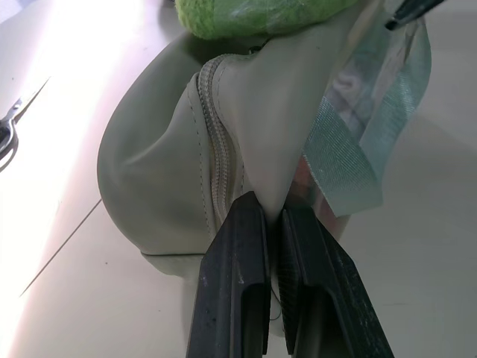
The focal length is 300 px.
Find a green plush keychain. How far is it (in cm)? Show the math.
Location: (211, 19)
Opposite edges: (179, 19), (325, 19)
Size in the image = 325 - 179 = 146 px
Actual size ≈ 4.9 cm
Distance from the camera = focal length * actual size / size in the image = 300 * 4.9 / 146 = 10.1 cm
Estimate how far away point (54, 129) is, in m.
0.314
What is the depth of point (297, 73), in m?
0.085
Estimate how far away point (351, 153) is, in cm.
10.6
